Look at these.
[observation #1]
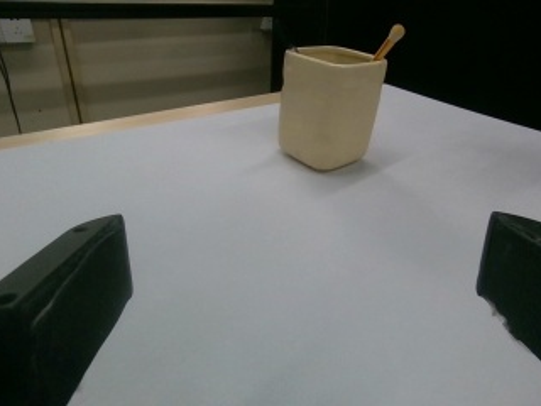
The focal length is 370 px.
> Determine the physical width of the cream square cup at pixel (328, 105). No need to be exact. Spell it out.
Ten centimetres
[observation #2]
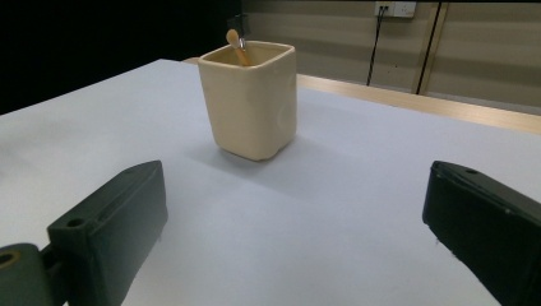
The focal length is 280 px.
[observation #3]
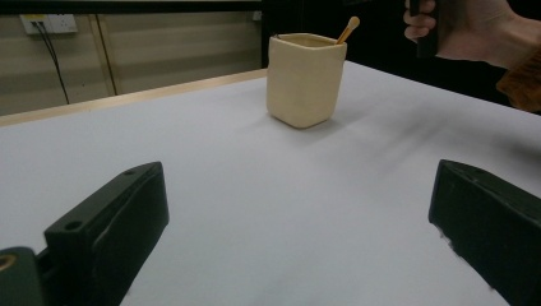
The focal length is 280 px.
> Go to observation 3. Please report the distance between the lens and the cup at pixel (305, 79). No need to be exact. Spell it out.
Thirty-four centimetres
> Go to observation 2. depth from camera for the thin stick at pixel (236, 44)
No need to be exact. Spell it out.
Twenty-three centimetres
